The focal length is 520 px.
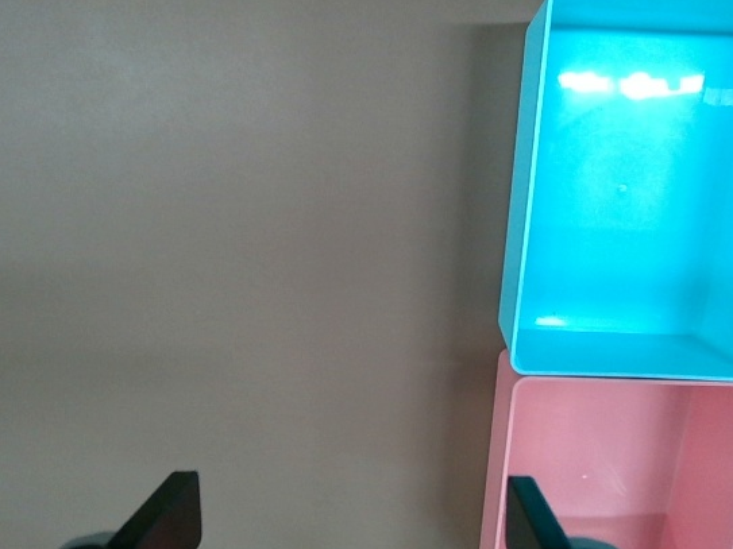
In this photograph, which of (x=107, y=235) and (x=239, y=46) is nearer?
(x=239, y=46)

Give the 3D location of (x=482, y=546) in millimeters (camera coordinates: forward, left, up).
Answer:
(593, -137, -321)

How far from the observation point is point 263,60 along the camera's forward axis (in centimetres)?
50.2

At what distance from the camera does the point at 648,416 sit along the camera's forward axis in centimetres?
56.3

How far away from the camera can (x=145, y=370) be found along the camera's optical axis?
0.57 m

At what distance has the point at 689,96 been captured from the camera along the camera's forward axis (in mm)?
493

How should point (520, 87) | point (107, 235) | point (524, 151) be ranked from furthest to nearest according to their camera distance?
point (107, 235) > point (520, 87) > point (524, 151)

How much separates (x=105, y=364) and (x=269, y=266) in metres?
0.21

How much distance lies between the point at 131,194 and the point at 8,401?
0.28 metres

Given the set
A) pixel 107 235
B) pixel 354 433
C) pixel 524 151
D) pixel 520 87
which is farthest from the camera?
pixel 354 433

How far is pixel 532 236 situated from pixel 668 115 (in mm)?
173

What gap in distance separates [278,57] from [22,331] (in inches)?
15.51

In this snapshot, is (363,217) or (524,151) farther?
(363,217)

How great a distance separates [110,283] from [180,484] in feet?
1.54

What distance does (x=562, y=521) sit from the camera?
0.59 meters

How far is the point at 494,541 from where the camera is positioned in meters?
0.52

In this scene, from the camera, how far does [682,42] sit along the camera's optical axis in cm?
48.3

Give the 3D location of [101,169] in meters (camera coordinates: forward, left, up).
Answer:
(0.529, 0.260, 0.103)

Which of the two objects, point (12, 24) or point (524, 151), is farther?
point (12, 24)

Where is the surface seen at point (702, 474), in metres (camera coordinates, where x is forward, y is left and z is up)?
(0.537, -0.365, -0.217)

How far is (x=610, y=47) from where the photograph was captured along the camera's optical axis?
0.49m

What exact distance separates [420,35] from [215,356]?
384mm

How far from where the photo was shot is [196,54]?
503mm
